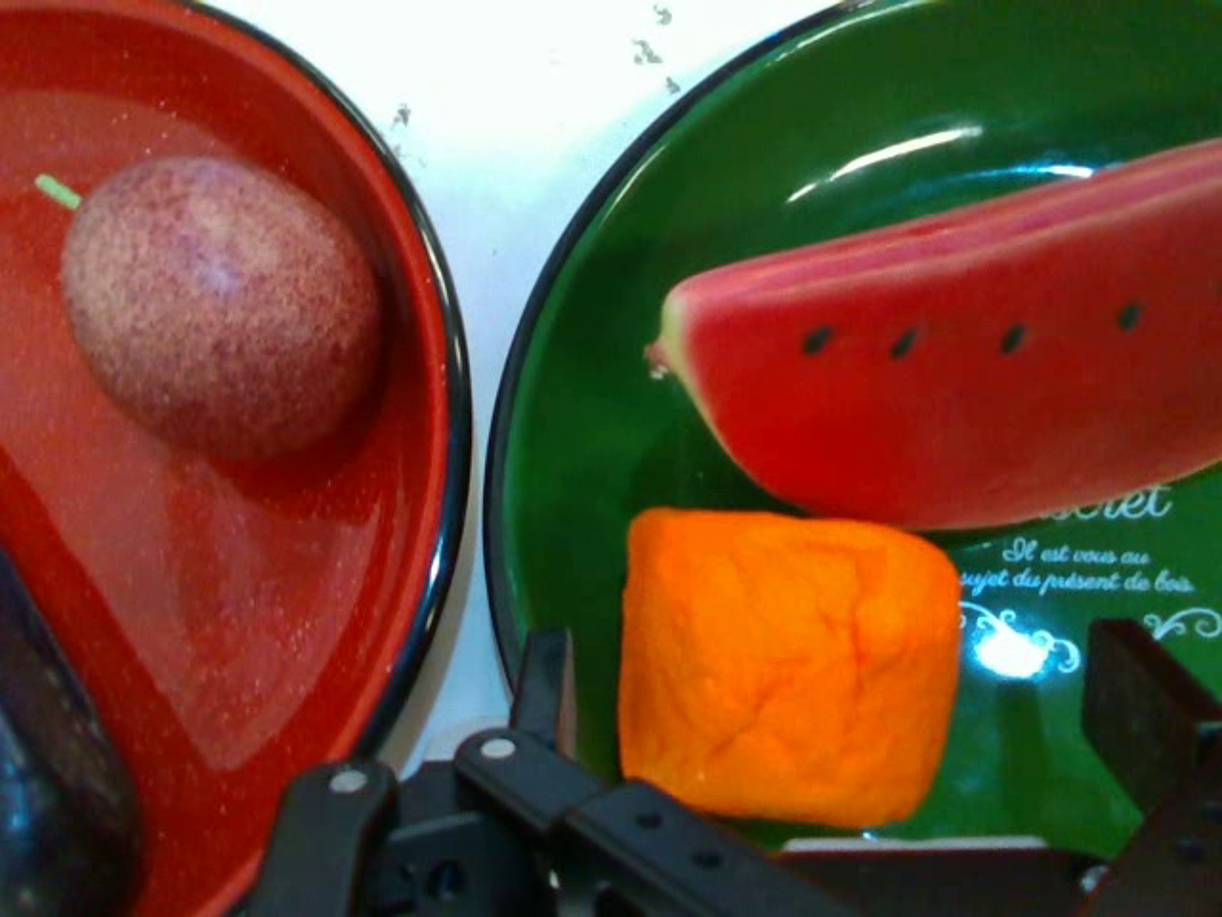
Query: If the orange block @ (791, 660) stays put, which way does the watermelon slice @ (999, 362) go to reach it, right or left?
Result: Left.
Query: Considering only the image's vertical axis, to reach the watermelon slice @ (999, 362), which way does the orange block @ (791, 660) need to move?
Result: Up.
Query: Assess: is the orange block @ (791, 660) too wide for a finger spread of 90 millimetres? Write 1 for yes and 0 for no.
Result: 0
